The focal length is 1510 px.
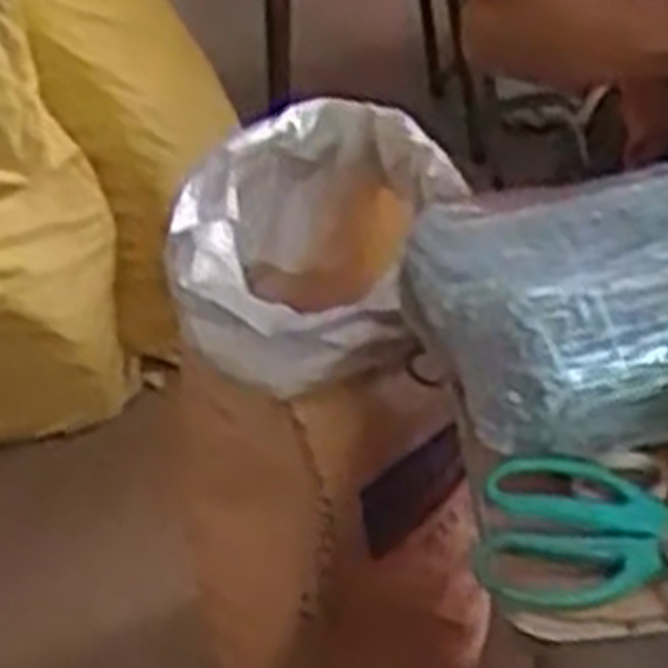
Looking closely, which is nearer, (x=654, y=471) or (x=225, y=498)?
(x=654, y=471)

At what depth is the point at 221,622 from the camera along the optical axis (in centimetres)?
145.1

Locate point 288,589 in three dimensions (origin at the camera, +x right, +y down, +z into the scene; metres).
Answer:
(-0.040, 0.227, 1.332)

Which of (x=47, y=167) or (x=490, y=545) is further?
(x=47, y=167)

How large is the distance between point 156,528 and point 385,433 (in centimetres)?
73.4

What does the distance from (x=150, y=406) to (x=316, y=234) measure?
0.636 meters

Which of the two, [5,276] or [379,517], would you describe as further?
[5,276]

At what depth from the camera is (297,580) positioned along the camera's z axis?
131.6 cm

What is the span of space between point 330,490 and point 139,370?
0.826 metres

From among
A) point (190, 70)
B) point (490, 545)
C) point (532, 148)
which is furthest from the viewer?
point (532, 148)

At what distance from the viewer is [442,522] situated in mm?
1366

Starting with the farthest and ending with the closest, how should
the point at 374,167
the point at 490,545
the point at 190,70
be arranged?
the point at 190,70 > the point at 374,167 > the point at 490,545

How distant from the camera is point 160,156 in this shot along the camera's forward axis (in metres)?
1.886

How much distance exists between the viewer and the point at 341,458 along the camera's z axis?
1234mm

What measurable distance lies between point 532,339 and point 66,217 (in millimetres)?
1121

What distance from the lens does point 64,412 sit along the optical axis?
6.199 ft

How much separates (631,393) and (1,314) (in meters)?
1.158

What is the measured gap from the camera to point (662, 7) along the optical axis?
108.8cm

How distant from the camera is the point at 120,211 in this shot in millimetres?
1916

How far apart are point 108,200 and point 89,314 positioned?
156 mm

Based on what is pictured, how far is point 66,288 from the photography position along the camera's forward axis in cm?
183.0

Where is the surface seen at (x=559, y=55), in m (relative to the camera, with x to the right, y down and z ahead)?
(0.167, -0.205, 1.137)

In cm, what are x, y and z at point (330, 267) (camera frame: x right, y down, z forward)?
(-0.3, -6.4, 149.7)
